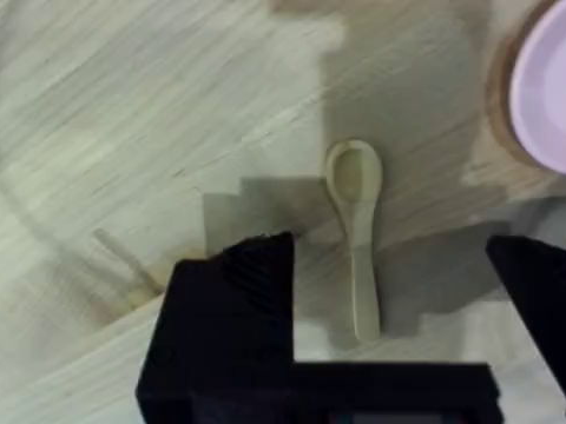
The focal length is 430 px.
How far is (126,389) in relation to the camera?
248mm

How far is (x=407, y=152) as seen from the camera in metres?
0.193

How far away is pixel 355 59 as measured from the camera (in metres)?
0.177

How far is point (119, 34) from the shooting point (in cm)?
17.4

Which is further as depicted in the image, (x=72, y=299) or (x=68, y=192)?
(x=72, y=299)

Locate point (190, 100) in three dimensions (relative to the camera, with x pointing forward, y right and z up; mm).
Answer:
(184, -39, 47)

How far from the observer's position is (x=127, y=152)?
19.3 centimetres

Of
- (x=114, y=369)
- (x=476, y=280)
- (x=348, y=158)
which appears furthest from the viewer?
(x=114, y=369)

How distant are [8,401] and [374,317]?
216mm

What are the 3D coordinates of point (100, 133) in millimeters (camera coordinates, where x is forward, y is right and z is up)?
(190, -79, 34)

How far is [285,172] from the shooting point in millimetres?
196

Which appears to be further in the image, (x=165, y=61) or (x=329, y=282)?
(x=329, y=282)

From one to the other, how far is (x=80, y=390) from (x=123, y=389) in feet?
0.080

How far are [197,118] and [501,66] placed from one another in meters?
0.130

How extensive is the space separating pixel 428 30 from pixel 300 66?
0.054 metres

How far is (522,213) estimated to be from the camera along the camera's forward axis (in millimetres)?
204

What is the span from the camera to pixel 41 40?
17.5 cm
